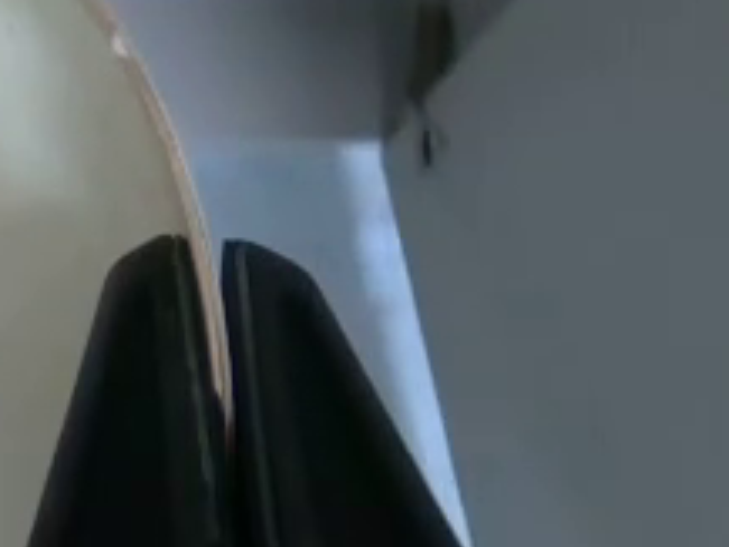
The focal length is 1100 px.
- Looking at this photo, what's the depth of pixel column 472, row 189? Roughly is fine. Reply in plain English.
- The z-distance from the camera to pixel column 472, row 189 is 0.63 meters.
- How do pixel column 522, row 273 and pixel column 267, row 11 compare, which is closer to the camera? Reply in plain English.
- The nearer to the camera, of pixel column 522, row 273 and pixel column 267, row 11, is pixel column 522, row 273.
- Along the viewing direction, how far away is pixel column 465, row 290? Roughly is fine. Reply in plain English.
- The range from the camera to pixel column 465, row 290 is 0.66 meters.
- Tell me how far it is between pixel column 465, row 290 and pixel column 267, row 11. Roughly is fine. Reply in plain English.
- Taking depth into account, pixel column 465, row 290 and pixel column 267, row 11 are 0.28 meters apart.
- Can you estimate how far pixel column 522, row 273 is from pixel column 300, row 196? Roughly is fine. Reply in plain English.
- Pixel column 522, row 273 lies at a distance from pixel column 300, row 196 of about 0.37 meters.
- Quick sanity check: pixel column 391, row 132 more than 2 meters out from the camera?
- nope
